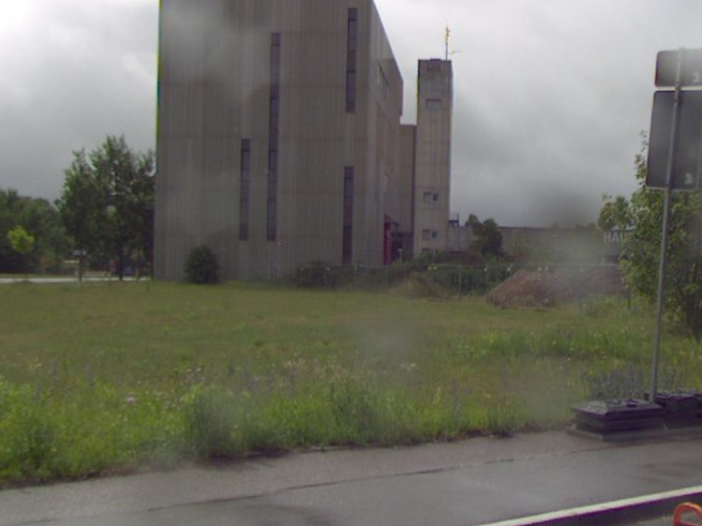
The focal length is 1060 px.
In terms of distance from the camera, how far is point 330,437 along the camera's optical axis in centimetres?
864

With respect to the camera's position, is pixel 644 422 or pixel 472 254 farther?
pixel 472 254

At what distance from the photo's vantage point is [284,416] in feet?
28.8

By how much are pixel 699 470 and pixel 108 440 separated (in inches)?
174

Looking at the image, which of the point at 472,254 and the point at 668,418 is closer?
the point at 668,418

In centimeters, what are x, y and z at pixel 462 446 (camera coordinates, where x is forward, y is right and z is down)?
(853, 91, 143)

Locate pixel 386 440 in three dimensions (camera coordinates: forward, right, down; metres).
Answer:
(8.68, 0.30, 1.40)

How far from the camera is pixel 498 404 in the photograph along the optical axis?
32.4 feet

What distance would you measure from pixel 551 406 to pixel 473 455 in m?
2.39

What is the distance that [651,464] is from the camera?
26.7 ft

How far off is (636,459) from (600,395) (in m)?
2.02

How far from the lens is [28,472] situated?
708 cm

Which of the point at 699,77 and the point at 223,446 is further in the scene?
the point at 699,77

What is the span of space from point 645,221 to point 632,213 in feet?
1.10

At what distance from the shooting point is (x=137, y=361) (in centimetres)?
1665

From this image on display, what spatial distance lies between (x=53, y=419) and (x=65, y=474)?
1614 mm

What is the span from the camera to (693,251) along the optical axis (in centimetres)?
2175

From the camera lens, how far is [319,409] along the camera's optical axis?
896 cm

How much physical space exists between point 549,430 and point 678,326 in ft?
45.4

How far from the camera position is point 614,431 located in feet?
30.8

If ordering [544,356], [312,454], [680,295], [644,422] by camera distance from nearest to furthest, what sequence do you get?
[312,454], [644,422], [544,356], [680,295]

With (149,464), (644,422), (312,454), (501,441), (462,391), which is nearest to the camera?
(149,464)

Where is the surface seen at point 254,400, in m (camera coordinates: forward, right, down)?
(9.72, -0.87, 1.21)
